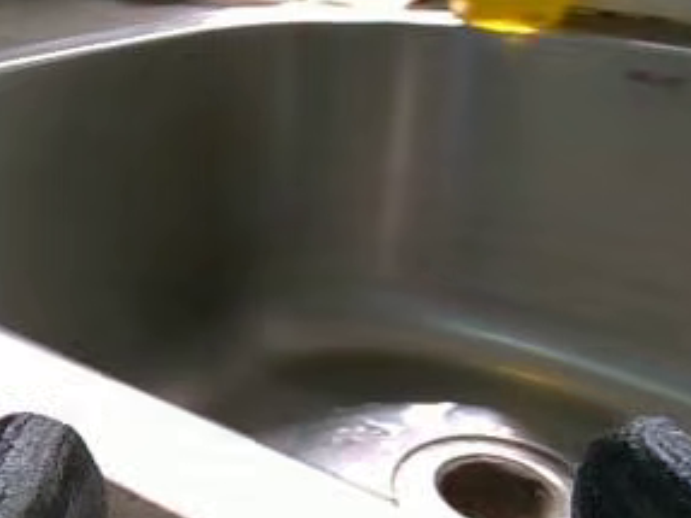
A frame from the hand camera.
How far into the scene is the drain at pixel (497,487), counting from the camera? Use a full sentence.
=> The camera is separated from the drain at pixel (497,487) by 508 millimeters.
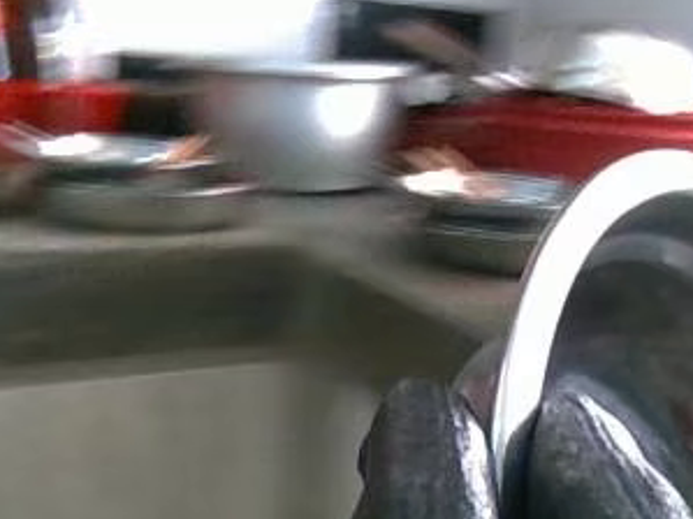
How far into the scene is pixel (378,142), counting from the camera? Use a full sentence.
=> The camera is separated from pixel (378,142) by 873 millimeters.
